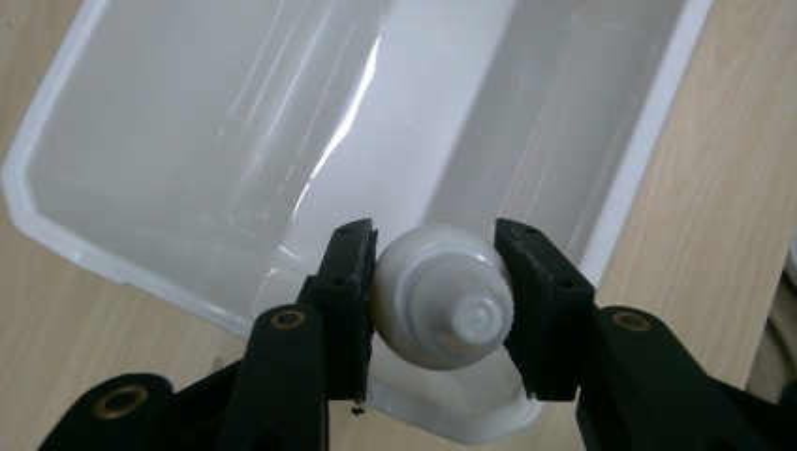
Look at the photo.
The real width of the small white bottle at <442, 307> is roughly 1 in.
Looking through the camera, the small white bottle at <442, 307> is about 3 in away.
